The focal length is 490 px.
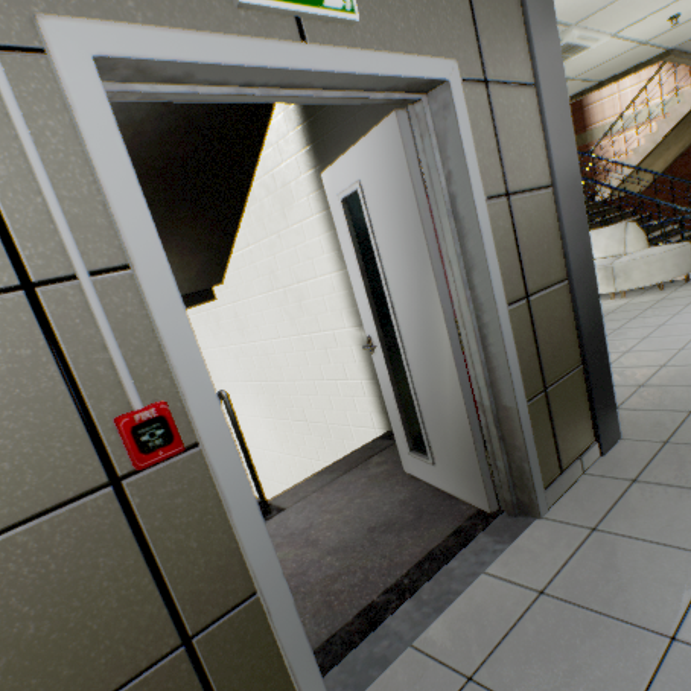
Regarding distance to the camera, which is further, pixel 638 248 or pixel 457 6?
pixel 638 248

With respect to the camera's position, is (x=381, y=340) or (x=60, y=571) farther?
(x=381, y=340)

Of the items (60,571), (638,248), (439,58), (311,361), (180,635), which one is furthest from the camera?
(638,248)

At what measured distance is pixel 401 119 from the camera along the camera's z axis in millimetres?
2312

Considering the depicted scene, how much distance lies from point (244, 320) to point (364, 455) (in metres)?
2.67

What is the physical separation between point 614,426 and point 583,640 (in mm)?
1679

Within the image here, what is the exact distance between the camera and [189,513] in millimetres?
1366

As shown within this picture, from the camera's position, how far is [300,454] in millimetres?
5980

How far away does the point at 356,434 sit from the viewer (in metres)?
4.90

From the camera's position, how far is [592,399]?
2760 mm

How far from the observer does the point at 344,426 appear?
5036 millimetres

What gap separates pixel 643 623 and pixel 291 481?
5.25 m

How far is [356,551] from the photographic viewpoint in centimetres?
261

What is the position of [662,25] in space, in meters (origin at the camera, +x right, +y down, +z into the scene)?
(3.85, -3.82, 5.97)

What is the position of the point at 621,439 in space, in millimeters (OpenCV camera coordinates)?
(1795, 611, 2956)

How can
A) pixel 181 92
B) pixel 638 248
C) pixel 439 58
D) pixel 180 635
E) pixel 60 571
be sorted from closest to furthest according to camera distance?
1. pixel 60 571
2. pixel 180 635
3. pixel 181 92
4. pixel 439 58
5. pixel 638 248

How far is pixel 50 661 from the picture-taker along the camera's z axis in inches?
45.2

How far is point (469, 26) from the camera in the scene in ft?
7.43

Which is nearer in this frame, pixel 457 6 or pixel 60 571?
pixel 60 571

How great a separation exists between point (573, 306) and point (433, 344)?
867 mm

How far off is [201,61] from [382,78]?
72cm

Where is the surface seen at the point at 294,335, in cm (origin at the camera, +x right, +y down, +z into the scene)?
(-51, -8, 523)

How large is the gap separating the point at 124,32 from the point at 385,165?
1.37 meters
